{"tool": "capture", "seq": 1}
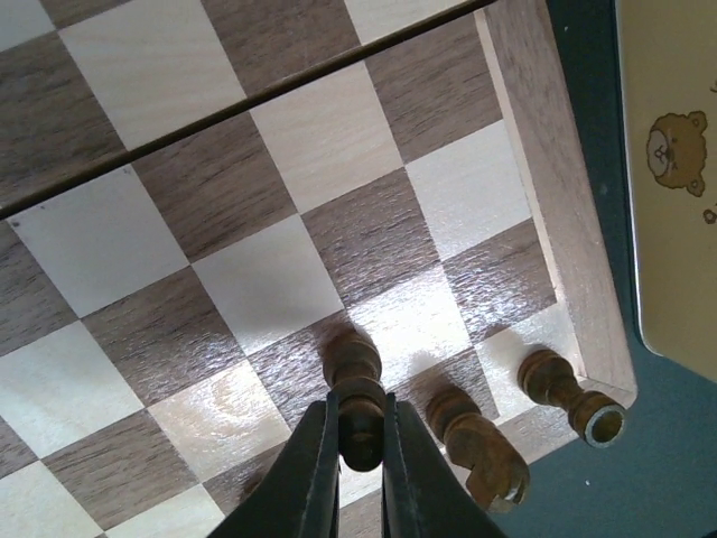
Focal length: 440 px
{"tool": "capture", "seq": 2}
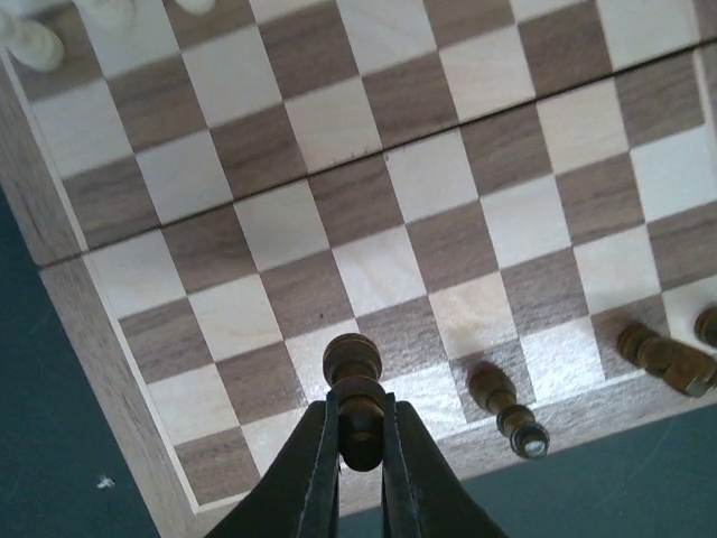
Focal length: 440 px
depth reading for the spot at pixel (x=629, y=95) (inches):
6.5
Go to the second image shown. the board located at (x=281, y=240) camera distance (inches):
6.8
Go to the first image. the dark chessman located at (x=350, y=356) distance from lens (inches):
4.7
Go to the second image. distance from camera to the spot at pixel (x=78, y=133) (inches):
6.6
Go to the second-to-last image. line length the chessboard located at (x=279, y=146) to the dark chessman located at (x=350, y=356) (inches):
2.3
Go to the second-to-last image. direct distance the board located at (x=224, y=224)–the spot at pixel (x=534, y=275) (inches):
3.6
